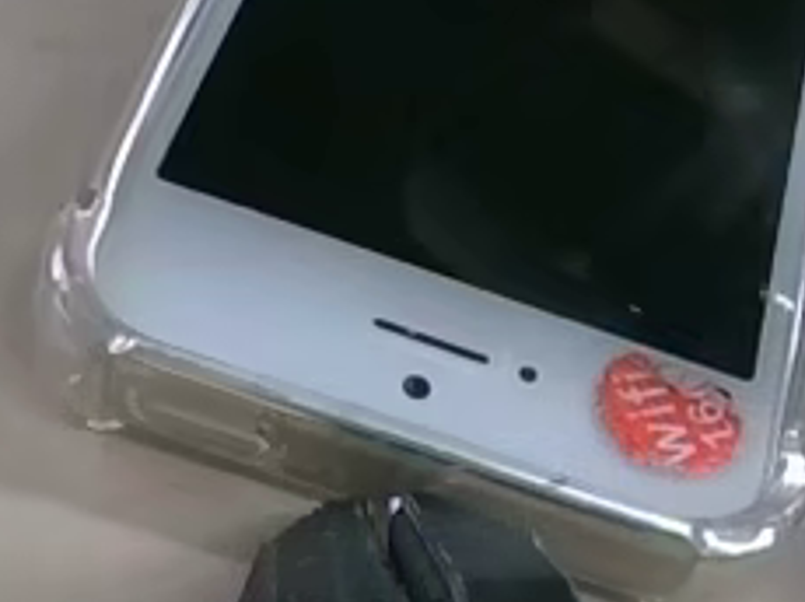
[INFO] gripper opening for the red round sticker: 1.1 centimetres
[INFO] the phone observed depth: 11.3 centimetres
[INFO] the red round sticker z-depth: 10.4 centimetres
